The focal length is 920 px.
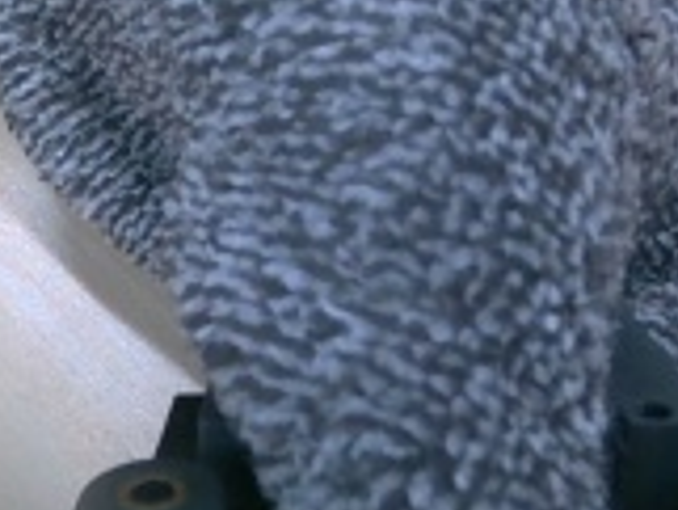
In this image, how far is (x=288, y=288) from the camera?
73 millimetres

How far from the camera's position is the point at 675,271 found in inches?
4.00

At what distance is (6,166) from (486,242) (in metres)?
0.090

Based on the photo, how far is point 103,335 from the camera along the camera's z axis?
0.416 ft

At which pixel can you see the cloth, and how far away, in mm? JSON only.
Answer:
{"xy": [414, 208], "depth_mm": 72}

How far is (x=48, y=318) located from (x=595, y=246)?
0.082 meters

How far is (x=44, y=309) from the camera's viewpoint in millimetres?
128

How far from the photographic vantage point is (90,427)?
0.122 m

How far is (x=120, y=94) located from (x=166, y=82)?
0.013m

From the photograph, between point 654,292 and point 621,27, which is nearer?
point 621,27

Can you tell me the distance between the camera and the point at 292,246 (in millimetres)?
73

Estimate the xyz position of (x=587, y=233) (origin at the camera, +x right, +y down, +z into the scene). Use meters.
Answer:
(0.020, -0.002, 0.074)

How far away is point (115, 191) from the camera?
0.327ft

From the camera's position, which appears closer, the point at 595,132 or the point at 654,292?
the point at 595,132

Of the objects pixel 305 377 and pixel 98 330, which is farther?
pixel 98 330

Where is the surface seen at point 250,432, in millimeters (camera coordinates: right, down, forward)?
(-7, 14, 74)

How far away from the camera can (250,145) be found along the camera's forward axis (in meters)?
0.076

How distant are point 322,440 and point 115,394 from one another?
2.38 inches
